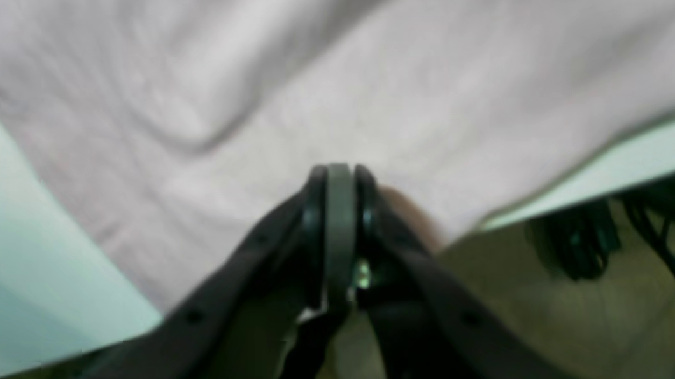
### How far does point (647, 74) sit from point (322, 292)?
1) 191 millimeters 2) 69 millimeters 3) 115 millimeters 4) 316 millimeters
3

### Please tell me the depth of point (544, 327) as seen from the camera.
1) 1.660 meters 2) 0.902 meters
2

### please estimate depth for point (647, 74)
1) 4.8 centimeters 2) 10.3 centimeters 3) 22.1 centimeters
2

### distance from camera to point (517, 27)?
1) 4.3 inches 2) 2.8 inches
1

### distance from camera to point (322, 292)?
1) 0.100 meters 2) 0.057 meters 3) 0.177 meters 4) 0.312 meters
1

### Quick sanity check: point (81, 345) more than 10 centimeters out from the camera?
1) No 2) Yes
2

